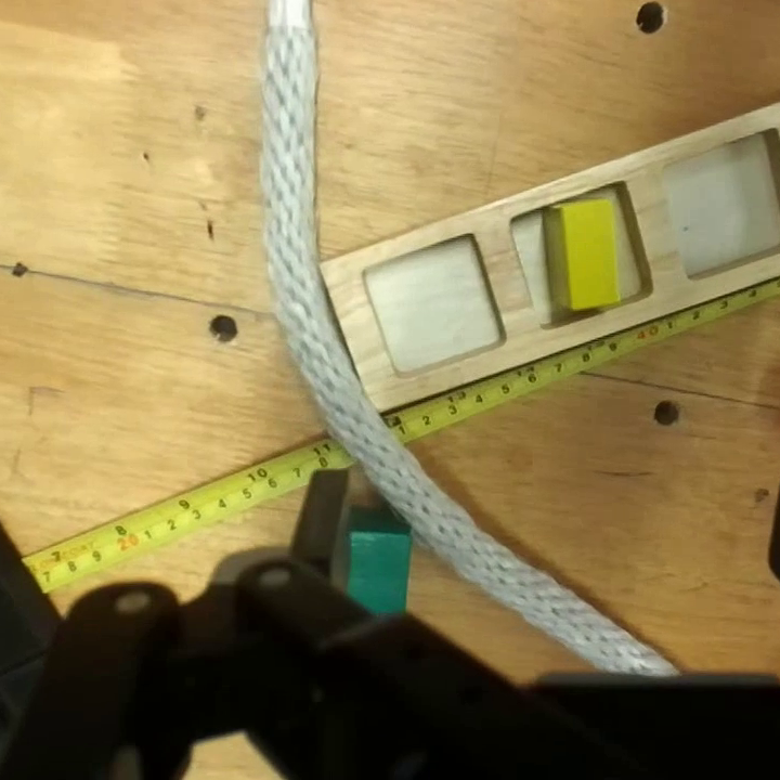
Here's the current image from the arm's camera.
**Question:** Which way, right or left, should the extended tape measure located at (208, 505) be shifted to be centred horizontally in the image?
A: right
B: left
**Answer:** A

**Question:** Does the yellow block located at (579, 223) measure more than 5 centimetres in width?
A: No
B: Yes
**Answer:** A

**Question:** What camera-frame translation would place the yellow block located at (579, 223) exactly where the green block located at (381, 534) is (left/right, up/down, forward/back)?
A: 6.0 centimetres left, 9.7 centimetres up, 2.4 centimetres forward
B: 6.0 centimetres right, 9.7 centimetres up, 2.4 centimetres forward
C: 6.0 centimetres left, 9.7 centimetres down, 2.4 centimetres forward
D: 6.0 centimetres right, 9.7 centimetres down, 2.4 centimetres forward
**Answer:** C

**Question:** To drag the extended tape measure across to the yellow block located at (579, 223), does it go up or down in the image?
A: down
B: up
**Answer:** B

